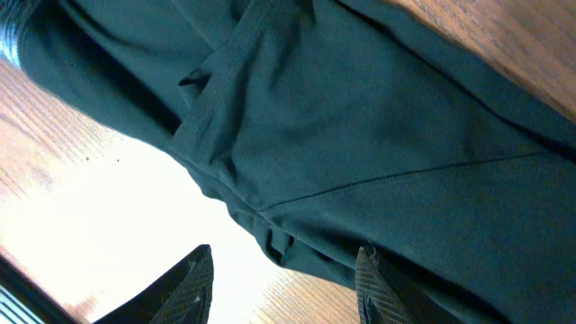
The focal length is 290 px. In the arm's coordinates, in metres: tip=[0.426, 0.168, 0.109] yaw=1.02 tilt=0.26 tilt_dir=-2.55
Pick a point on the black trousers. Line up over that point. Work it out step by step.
Black trousers: at (338, 124)
Spot straight below the gripper: (324, 162)
Gap right in the image: about 0.008 m
Gap up in the image: about 0.026 m
Image right, in the arm's axes = (cos(yaw), sin(yaw)) = (cos(1.02), sin(1.02)) = (0.523, 0.852)
Image up, in the arm's axes = (-sin(yaw), cos(yaw)) = (-0.852, 0.523)
Move = gap right * image right + gap up * image up = 0.008 * (0.523, 0.852) + 0.026 * (-0.852, 0.523) = (-0.018, 0.020) m
Goal = tip + move = (0.426, 0.168) + (-0.018, 0.020) = (0.408, 0.188) m
Length of the move = sqrt((-0.018)^2 + 0.020^2) = 0.027 m
Lined up already (within 0.02 m)? 0.027 >= 0.02, so no
